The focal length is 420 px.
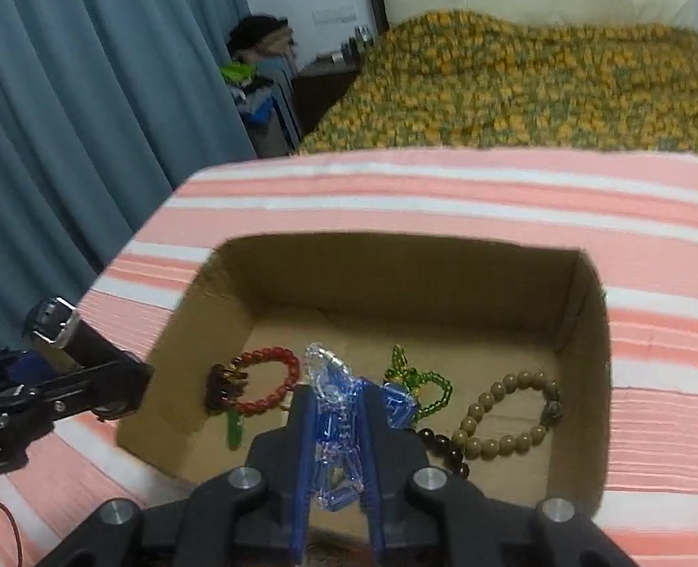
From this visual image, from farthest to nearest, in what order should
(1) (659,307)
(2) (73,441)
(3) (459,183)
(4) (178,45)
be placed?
(4) (178,45) > (3) (459,183) > (2) (73,441) > (1) (659,307)

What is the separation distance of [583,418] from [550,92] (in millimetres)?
1485

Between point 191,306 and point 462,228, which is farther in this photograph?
point 462,228

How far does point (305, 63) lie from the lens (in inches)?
91.18

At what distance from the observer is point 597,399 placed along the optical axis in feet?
0.65

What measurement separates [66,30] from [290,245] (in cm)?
153.9

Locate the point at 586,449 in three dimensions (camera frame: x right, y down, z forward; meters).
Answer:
(0.134, 0.092, 0.193)

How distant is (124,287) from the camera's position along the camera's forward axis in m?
0.51

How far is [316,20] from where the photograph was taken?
2.13 m

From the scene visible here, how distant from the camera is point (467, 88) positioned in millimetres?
1493

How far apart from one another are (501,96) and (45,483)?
1629mm

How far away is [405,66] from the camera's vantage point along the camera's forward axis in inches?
66.69

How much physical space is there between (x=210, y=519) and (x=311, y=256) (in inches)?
10.98

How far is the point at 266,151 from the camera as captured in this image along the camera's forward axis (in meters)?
2.17

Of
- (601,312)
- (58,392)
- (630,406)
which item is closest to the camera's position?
(58,392)

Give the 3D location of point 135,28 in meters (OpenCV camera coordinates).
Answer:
(-0.872, -1.058, 1.326)

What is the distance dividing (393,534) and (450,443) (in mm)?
219

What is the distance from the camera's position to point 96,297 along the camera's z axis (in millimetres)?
505

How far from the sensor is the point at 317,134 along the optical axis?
53.53 inches

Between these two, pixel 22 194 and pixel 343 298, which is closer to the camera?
pixel 343 298

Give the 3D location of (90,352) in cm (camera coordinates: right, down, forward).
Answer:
(-11.8, 3.2, 16.4)

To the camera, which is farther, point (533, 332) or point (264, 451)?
point (533, 332)

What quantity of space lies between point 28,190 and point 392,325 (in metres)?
1.35
